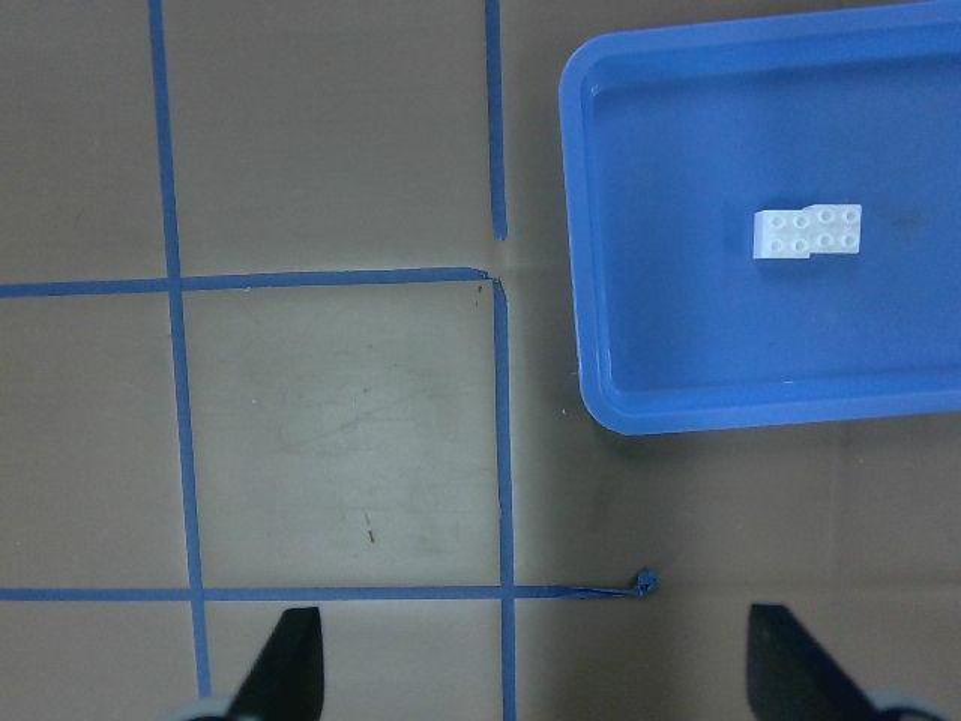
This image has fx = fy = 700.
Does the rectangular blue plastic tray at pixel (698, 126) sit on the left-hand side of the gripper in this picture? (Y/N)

N.

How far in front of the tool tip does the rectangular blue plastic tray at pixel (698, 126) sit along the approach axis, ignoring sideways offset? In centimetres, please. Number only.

35

